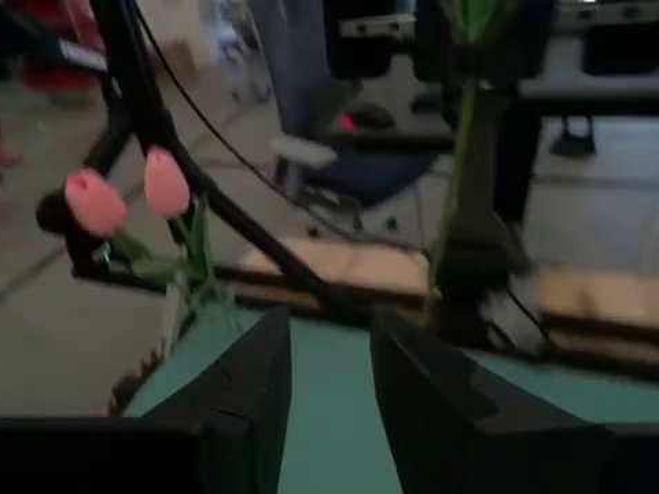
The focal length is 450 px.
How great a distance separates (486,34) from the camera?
0.221m

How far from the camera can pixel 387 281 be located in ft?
2.160

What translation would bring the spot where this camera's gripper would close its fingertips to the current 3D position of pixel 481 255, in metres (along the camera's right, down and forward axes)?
(0.156, -0.010, 0.371)

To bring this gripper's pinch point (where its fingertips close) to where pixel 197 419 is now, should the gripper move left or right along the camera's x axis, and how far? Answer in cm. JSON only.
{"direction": "left", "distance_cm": 1.8}

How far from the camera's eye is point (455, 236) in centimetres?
48.4

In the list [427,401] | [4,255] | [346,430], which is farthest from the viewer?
[4,255]

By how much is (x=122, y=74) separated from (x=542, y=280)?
0.584 meters

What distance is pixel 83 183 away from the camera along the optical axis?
28.7 centimetres

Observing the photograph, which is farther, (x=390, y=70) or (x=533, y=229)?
(x=533, y=229)

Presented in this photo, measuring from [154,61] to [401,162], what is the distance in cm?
117.5

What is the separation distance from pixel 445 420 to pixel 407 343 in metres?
0.020

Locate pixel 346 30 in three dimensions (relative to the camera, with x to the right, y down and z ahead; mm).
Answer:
(10, -137, 284)

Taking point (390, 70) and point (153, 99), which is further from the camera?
point (153, 99)

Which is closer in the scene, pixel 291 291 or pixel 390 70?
pixel 390 70

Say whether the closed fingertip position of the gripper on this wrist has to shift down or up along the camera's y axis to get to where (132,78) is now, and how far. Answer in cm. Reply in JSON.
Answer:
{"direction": "up", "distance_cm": 20.2}

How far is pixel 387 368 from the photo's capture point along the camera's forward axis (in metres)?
0.091

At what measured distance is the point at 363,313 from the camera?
588 mm

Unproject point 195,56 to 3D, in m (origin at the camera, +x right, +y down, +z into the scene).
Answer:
(-1.457, -2.066, 4.722)

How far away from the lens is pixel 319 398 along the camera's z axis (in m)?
0.511

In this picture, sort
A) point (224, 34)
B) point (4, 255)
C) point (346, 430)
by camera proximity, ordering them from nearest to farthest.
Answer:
1. point (346, 430)
2. point (4, 255)
3. point (224, 34)

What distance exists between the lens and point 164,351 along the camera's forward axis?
23.12 inches

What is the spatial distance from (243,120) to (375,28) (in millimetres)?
3645

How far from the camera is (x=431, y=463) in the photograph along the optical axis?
72 millimetres

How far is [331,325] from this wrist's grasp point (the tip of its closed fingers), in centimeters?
49.4

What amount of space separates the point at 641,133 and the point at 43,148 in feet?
14.933

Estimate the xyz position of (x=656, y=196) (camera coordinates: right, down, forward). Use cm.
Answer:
(156.3, -24.1, 226.6)

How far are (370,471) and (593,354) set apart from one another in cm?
28.5
